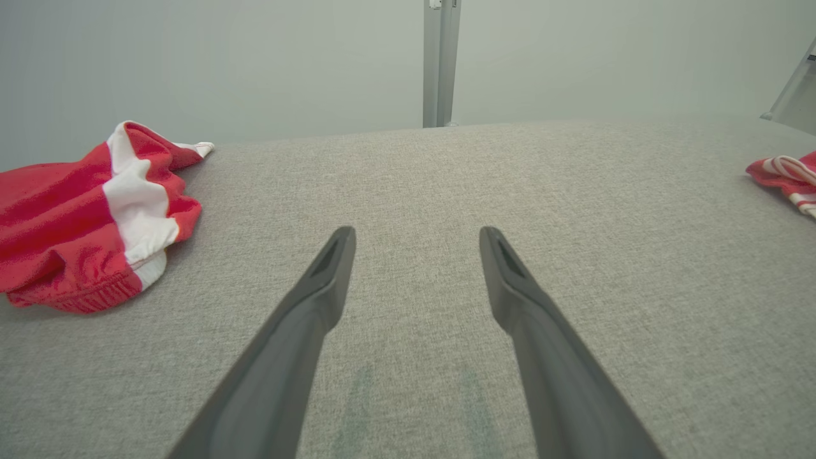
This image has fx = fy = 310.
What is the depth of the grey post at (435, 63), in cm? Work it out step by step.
Actual span ≈ 5.8 cm
Edge pixels: (423, 63), (456, 64)
Span in the image = sqrt((456 - 423)^2 + (64 - 63)^2) = 33 px
Distance = focal length * actual span / span in the image = 310 * 5.8 / 33 = 54.5 cm
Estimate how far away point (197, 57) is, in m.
0.48
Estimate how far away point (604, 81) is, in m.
0.64
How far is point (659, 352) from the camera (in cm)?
15.0
